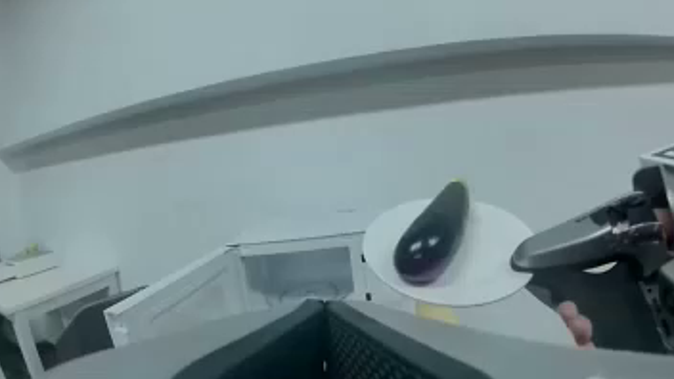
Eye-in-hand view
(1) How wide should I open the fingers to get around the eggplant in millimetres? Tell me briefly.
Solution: Around 40 mm, I'd say.
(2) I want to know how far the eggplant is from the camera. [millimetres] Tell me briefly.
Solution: Around 219 mm.
